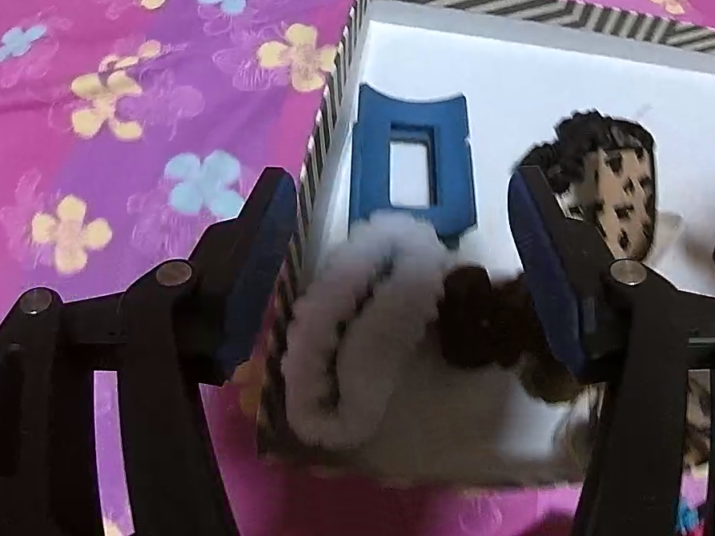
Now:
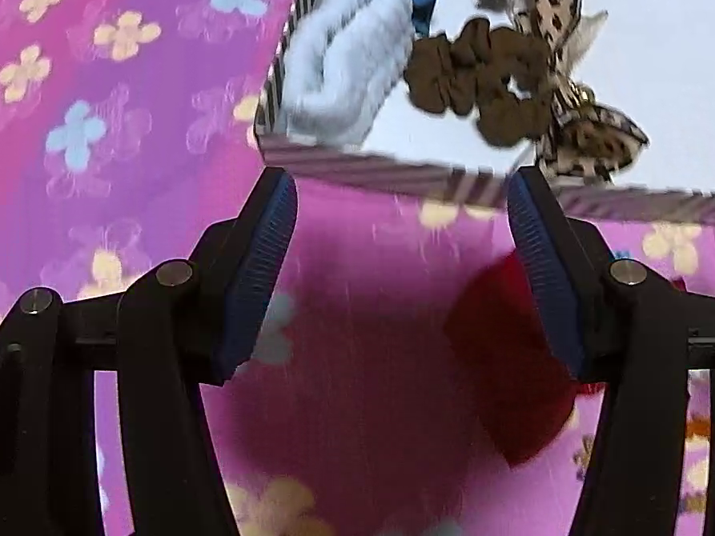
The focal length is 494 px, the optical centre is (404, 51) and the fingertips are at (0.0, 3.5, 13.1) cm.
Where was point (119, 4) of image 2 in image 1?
[57, 182]
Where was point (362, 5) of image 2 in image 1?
[381, 277]
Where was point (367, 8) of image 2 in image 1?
[388, 282]
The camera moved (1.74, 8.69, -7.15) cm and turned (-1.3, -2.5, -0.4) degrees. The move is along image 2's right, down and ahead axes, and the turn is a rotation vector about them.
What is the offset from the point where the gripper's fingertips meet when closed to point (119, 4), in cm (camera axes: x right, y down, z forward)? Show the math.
Same point in image 1: (57, 182)
Lens distortion: too large to triangulate
Estimated depth ≈ 27.0 cm
Right of the camera ≈ -17.7 cm
Down from the camera ≈ -2.9 cm
Offset = (right, down, depth) - fingertips = (-17.7, -2.9, 27.0) - (0.0, 3.5, 13.1) = (-17.7, -6.4, 13.9) cm
Between the fingers? no
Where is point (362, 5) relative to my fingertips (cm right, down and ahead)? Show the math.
Same point in image 1: (381, 277)
Lens distortion: significant, but it mostly cancels in the depth
Without the rotation = (381, 277) rotated by (1.3, 2.5, 0.4) degrees = (401, 263)
Parallax in y = 263 - 5 = 258 px
Pixels from centre = 263 - 51 = 212 px
Depth = (focal length × move down - pixels from centre × move ahead) / parallax = (494 × 8.69 - 212 × (-7.15)) / 258 = (4292.86 - (-1515.8)) / 258 = 5808.66 / 258 = 22.5 cm
Right of the camera = (x - centre x) × depth / focal length = (362 - 404) × 22.5 / 494 = -1.9 cm
Down from the camera = (y - centre y) × depth / focal length = (5 - 51) × 22.5 / 494 = -2.1 cm
Offset = (right, down, depth) - fingertips = (-1.9, -2.1, 22.5) - (0.0, 3.5, 13.1) = (-1.9, -5.6, 9.4) cm
Between the fingers? no
